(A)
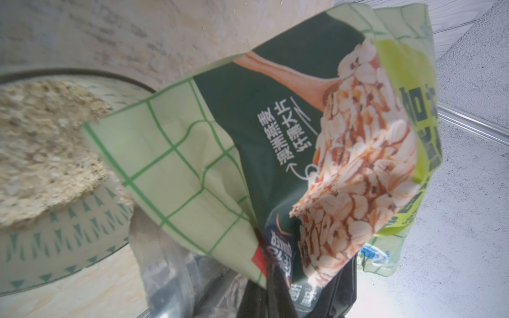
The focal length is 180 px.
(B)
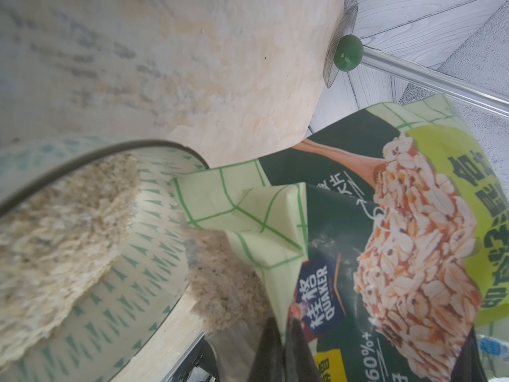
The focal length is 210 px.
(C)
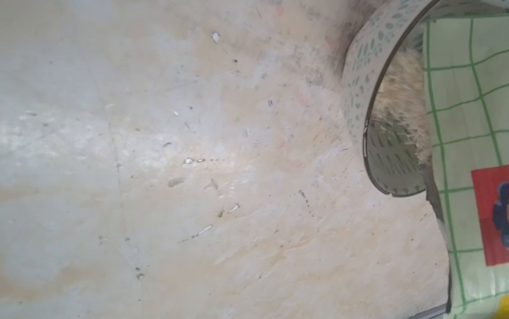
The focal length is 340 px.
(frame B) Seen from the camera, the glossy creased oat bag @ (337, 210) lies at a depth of eleven centimetres.
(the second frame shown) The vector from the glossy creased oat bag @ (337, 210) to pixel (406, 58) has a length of fifty-nine centimetres.
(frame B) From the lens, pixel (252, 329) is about eight centimetres away.
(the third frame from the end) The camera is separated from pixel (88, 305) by twenty-two centimetres.
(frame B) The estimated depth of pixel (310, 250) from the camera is ten centimetres.
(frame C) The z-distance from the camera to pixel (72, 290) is twenty-two centimetres.
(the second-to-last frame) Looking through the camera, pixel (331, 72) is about fifty-one centimetres away.
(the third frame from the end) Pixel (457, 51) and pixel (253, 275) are fifty-eight centimetres apart.
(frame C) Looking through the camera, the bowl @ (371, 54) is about fourteen centimetres away.
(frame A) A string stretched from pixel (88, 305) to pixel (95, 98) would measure twenty-five centimetres.
